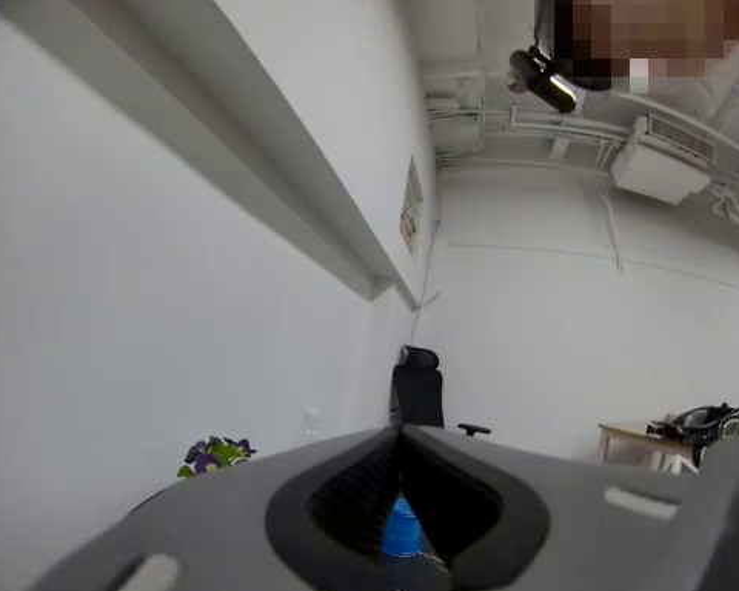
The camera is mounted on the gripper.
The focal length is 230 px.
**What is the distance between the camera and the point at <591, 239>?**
1.54 metres

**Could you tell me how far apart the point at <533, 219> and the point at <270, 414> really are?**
2.37 metres

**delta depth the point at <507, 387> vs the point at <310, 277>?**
0.68 metres

